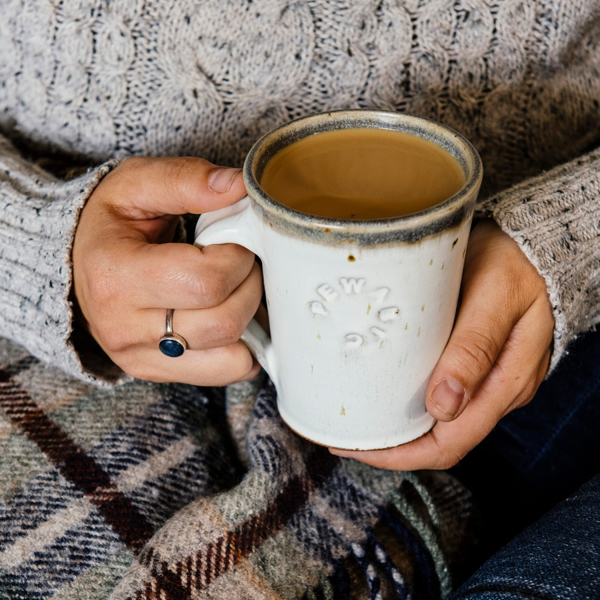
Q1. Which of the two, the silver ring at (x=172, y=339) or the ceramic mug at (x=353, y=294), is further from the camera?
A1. The silver ring

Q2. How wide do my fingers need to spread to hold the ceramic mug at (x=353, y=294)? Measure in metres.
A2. 0.095 m

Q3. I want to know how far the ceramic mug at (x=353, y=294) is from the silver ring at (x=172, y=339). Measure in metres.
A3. 0.089 m

